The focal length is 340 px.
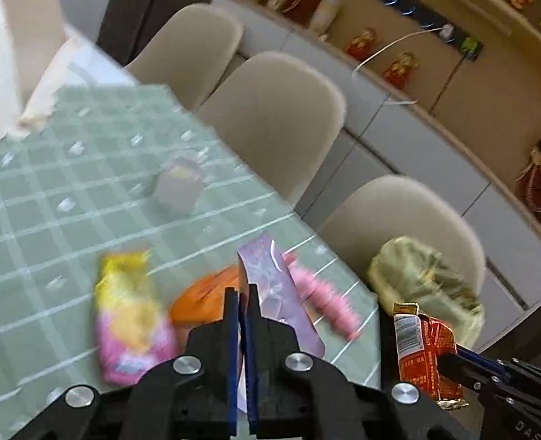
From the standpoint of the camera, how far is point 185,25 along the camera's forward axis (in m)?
1.16

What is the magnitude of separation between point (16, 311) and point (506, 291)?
3.966ft

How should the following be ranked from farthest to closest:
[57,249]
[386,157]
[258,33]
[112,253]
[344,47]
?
[344,47] > [258,33] > [386,157] > [112,253] > [57,249]

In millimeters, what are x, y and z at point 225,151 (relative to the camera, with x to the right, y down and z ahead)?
(-77, -118, 574)

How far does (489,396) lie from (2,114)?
1.926 ft

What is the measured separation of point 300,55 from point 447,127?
2.016 feet

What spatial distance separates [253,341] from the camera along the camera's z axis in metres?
0.09

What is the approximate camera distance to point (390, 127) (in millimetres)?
996

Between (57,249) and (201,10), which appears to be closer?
(57,249)

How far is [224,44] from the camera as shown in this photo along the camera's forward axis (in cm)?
112.4

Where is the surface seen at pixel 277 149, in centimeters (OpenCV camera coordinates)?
(2.4, -21.3, 101.1)

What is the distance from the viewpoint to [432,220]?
626 mm

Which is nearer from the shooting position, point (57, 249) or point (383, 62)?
point (57, 249)

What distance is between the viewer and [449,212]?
24.85 inches

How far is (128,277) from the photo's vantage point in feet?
0.95

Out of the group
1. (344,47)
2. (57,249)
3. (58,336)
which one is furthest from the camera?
(344,47)

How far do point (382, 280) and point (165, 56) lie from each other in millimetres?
1184

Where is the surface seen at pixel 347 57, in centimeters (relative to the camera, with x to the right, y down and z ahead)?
(26.6, -53.7, 102.5)

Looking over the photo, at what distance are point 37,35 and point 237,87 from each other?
0.63m

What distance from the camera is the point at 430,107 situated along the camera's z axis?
1146 mm

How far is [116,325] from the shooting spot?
24.9 centimetres

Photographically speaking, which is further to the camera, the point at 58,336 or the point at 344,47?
the point at 344,47

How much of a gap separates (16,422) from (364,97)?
3.673 ft
